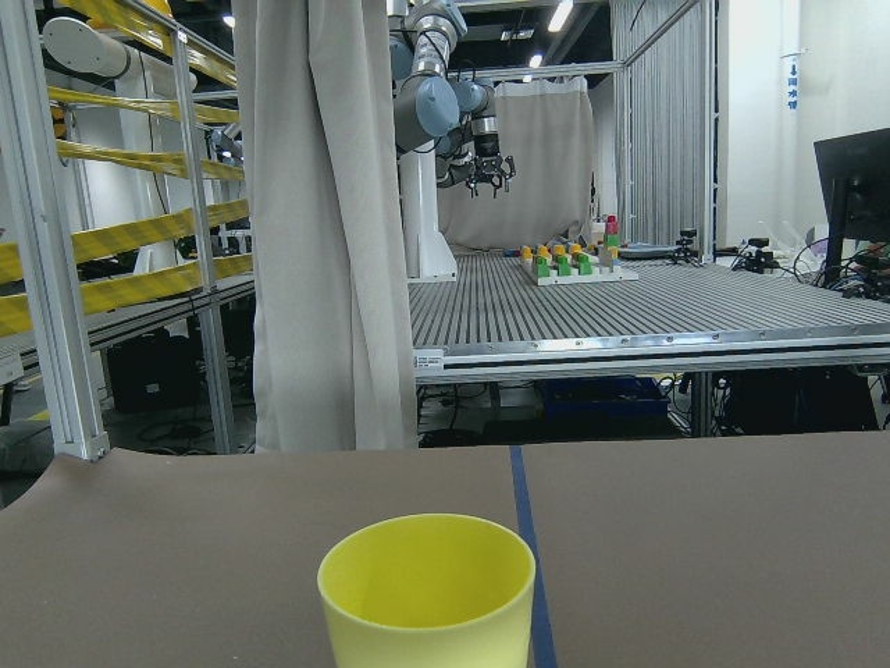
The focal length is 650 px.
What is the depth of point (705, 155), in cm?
219.0
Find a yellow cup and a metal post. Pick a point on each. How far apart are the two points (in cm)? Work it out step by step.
Yellow cup: pixel (422, 590), depth ≈ 26.9 cm
Metal post: pixel (25, 128), depth ≈ 54.1 cm
Difference across the image ≈ 44.4 cm
Depth difference = 54.1 - 26.9 = 27.2 cm
Straight-line distance = √(difference across the image² + depth difference²) = √(44.4² + 27.2²) = 52.1 cm
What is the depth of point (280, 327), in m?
1.109
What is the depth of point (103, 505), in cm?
50.5
